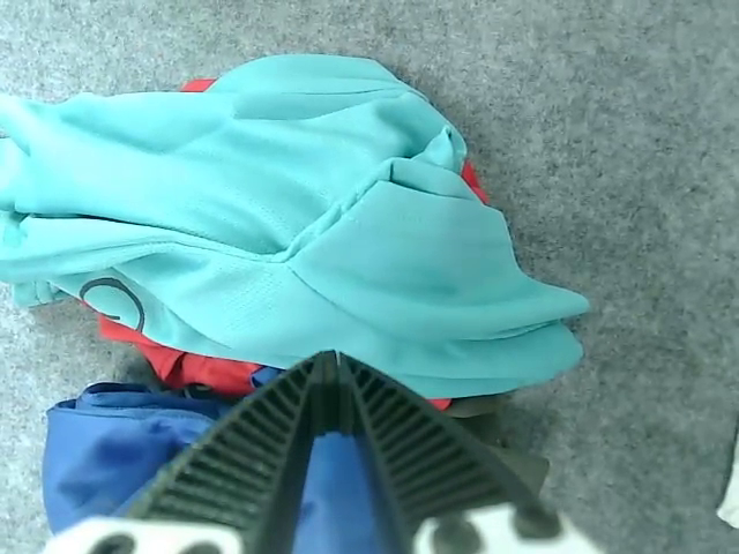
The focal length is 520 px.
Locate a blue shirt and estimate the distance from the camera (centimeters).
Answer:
[103, 461], 22.3 centimeters

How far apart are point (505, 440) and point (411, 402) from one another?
0.178m

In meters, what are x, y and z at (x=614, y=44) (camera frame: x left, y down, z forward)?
(-0.127, -0.120, 0.268)

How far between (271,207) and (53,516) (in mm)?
171

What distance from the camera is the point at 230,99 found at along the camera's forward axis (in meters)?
0.199

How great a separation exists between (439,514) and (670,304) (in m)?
0.232

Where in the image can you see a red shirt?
[150, 346]

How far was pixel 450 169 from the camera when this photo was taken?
18.5 centimetres

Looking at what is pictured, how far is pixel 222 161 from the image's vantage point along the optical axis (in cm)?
19.5

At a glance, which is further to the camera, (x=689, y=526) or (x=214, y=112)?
(x=689, y=526)

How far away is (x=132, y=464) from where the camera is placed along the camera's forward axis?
235 millimetres

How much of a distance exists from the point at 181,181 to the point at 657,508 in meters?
0.270

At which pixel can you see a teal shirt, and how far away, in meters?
[288, 221], 0.179 meters

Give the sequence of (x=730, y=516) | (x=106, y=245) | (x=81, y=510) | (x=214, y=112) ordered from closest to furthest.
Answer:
(x=106, y=245)
(x=214, y=112)
(x=81, y=510)
(x=730, y=516)

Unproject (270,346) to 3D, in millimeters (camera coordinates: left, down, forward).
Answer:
(34, 24, 185)

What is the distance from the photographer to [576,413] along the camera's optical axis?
0.870 feet

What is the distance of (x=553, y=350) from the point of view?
224mm

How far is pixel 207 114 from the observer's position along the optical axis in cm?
19.8

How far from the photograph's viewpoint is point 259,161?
0.195 metres

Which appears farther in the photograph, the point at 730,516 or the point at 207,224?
the point at 730,516
